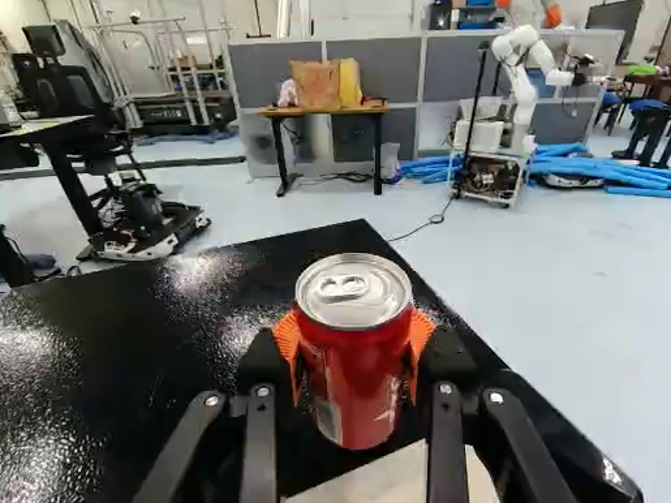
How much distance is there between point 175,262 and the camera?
41.4 cm

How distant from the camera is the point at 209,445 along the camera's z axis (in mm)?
110

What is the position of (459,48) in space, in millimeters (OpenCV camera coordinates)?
(1005, -1643, 2520)

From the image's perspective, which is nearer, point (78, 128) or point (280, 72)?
point (78, 128)

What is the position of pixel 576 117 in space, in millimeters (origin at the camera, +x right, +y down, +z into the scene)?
(2349, -1304, 2921)

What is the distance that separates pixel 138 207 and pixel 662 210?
3773 mm

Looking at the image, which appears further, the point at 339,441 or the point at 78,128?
the point at 78,128

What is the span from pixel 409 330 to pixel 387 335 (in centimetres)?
3.1

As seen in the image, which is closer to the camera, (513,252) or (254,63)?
(513,252)

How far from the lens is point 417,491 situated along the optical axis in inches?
6.88

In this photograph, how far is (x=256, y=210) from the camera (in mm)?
2622

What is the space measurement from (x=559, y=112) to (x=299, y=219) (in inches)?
107.46

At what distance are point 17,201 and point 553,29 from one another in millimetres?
5275

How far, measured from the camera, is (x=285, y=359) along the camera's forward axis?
0.138m

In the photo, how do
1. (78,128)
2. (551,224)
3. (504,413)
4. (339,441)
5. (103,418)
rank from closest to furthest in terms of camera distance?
1. (504,413)
2. (339,441)
3. (103,418)
4. (78,128)
5. (551,224)

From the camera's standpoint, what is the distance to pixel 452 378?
123 millimetres

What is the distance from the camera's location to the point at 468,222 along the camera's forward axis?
225.5cm

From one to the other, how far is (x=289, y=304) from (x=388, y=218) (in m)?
2.121

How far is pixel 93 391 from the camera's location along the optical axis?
249mm

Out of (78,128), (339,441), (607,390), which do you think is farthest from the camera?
(78,128)

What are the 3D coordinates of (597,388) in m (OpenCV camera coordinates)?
(0.960, 0.504, 1.052)

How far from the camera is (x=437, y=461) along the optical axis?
3.71 inches

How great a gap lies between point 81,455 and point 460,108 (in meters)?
2.840
